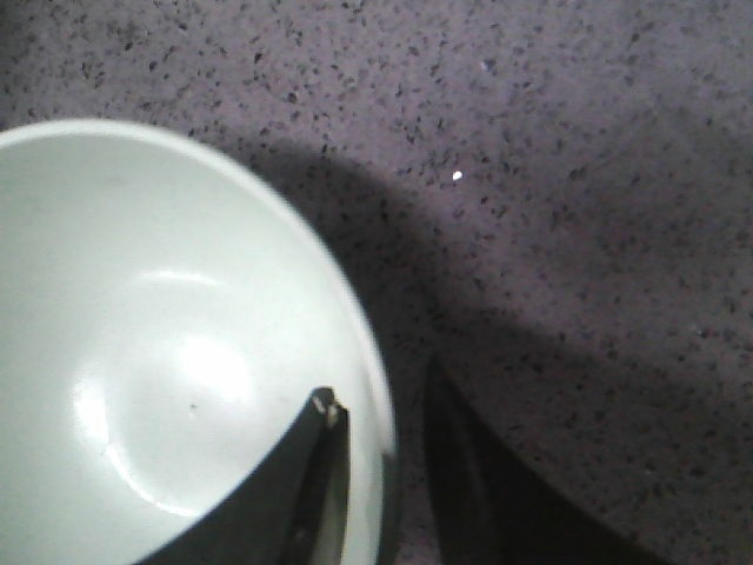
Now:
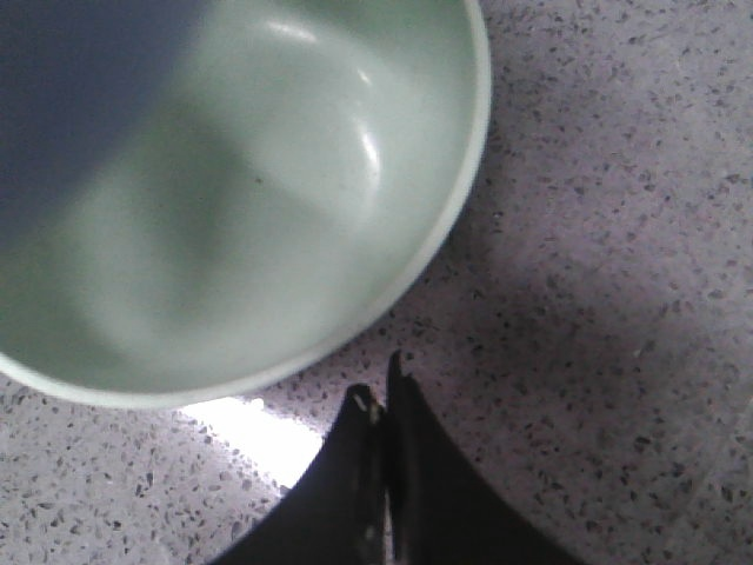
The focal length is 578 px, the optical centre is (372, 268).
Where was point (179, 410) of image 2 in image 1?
out of view
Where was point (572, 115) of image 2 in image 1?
[517, 276]
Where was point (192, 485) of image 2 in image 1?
out of view
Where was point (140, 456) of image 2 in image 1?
out of view
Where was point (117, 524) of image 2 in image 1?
out of view
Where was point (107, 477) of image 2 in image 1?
out of view
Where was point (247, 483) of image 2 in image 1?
out of view
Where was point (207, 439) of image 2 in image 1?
out of view
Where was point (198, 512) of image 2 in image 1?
out of view
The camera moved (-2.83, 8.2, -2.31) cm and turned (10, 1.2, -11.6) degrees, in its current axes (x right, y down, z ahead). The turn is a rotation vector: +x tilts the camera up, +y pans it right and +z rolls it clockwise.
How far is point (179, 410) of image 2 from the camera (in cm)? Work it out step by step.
Match in image 1: out of view, so can't triangulate
Depth by eye ≈ 16.4 cm
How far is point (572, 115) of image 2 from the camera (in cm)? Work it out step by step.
Match in image 1: (517, 276)
Lens distortion: small
Without the rotation = (517, 276) rotated by (-10, -1.2, 11.6) degrees = (492, 406)
Parallax in y = 406 - 115 = 291 px
Pixels from centre = 406 - 268 = 138 px
Depth = (focal length · move down - pixels from centre · move ahead) / parallax = (578 · 8.2 - 138 · (-2.31)) / 291 = (4739.6 - (-318.78)) / 291 = 5058.38 / 291 = 17.4 cm
